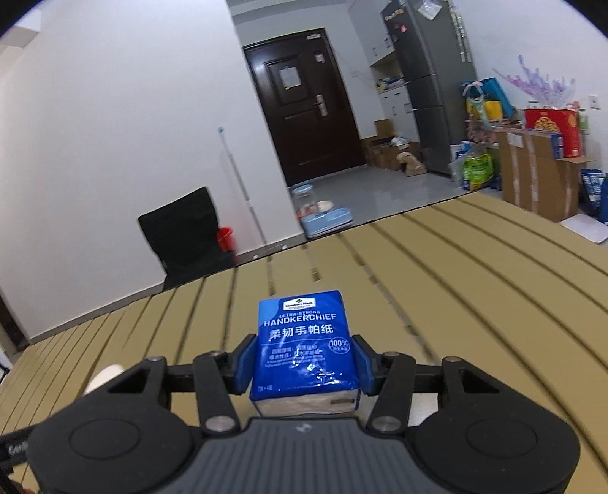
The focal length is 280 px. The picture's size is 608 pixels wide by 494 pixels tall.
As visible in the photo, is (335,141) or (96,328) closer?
(96,328)

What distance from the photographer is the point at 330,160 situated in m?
3.65

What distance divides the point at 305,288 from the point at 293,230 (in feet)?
4.48

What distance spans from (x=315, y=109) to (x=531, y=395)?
393.1 centimetres

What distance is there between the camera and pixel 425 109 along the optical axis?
2.09 metres

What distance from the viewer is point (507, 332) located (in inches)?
7.13

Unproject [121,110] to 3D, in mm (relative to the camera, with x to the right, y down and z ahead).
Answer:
(-1090, -970, 1193)

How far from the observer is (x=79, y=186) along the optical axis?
1326 millimetres

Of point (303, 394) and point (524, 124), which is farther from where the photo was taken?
point (524, 124)

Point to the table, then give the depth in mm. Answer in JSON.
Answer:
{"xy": [456, 273], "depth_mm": 268}

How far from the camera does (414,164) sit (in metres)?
2.59

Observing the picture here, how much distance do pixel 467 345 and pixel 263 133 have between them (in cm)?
151.0

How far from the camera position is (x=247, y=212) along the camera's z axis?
5.189 ft

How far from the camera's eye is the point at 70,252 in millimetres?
1492

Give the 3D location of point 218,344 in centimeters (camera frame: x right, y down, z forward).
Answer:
(-9.3, 7.5, 28.6)

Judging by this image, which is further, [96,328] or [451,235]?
[96,328]

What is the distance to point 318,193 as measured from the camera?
3.01 m

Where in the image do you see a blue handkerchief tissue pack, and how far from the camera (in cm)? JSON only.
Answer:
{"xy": [306, 347], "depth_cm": 12.8}

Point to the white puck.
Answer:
(105, 376)

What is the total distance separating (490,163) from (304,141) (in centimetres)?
246.6
